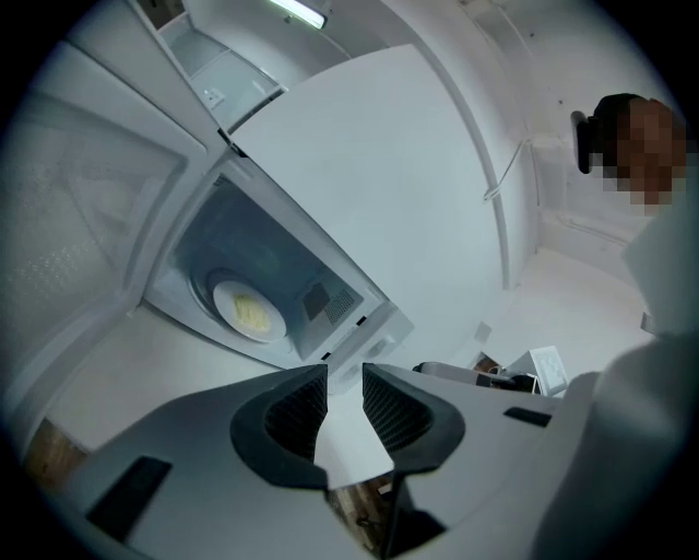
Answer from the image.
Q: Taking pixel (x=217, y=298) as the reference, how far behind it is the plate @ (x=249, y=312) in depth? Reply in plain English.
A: The gap is 4.9 centimetres.
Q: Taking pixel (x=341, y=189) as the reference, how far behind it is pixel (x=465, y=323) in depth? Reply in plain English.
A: The gap is 79.1 centimetres.
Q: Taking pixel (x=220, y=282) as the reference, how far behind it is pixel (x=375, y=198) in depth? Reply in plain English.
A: The gap is 37.6 centimetres.
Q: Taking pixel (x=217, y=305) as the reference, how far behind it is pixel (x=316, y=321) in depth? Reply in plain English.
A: The gap is 13.9 centimetres.
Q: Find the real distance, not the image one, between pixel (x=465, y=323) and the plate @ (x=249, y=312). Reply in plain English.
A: That's roughly 173.0 centimetres.
